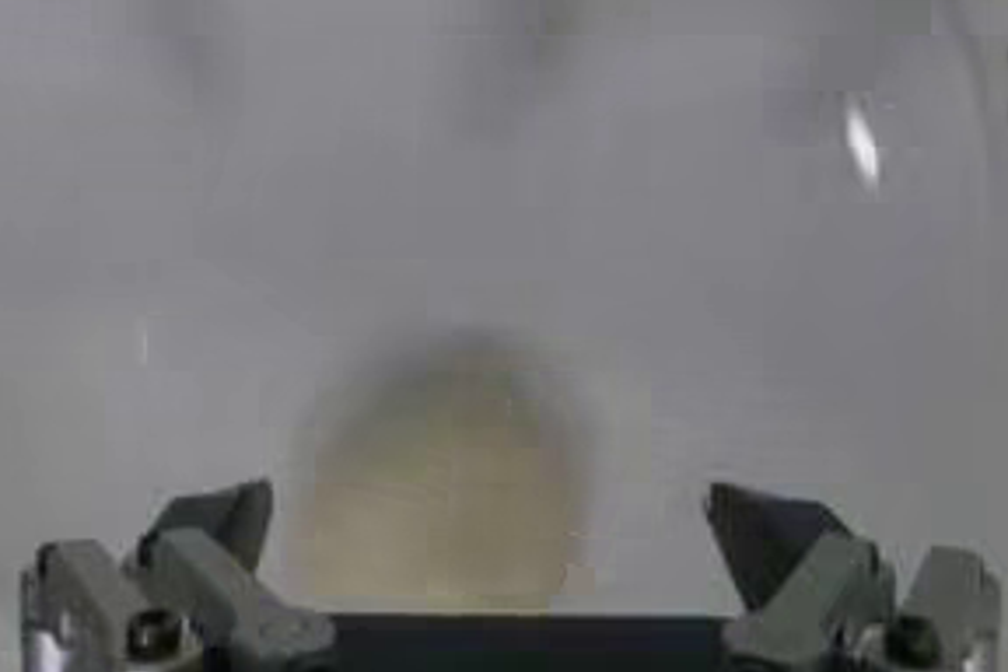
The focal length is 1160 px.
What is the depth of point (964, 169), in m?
0.35
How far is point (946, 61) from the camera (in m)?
0.34
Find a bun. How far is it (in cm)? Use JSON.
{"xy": [435, 474], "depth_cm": 34.3}
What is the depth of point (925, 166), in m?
0.35
